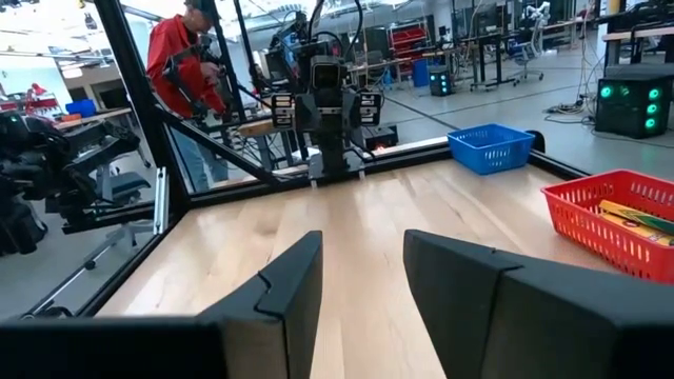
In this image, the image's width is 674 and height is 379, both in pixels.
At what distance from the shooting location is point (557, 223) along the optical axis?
0.417 meters

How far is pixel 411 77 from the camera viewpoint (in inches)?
212.31

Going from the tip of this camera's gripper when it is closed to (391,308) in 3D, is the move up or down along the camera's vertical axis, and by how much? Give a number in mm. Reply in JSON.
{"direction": "down", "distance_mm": 106}

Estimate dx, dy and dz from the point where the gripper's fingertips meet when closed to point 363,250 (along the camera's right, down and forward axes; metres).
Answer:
(0.026, 0.066, 0.364)

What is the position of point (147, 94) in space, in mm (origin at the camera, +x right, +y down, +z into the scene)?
(-384, -191, 690)

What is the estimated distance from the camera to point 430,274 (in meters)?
0.085

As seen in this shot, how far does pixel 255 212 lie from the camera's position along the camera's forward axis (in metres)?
0.686

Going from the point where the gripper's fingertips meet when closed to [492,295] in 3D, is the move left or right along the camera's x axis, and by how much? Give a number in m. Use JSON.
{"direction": "right", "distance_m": 0.017}

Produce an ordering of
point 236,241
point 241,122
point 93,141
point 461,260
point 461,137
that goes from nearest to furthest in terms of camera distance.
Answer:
1. point 461,260
2. point 236,241
3. point 461,137
4. point 93,141
5. point 241,122

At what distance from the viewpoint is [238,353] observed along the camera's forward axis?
40 millimetres

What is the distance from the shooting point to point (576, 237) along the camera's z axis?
39.4 centimetres

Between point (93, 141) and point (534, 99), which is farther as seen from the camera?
point (534, 99)

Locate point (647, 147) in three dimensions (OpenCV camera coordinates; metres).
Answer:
(2.433, -0.317, 2.660)

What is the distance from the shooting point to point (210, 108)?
2177 mm

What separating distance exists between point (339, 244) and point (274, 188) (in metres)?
0.317

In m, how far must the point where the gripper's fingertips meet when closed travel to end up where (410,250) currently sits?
0.014

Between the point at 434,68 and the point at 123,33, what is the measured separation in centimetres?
508.2

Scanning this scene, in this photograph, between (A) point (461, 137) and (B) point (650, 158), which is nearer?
(A) point (461, 137)

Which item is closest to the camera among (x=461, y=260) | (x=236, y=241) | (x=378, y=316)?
(x=461, y=260)

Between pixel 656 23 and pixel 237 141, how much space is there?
3.390 metres

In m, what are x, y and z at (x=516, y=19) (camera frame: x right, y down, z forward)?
(2.455, -2.312, 4.641)

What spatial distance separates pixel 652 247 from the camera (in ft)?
0.987

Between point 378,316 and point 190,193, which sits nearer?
point 378,316

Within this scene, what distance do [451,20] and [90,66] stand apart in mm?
4720

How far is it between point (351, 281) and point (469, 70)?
5.561 m

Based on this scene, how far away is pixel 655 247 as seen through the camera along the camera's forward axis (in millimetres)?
298

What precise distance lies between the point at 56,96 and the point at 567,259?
209.48 inches
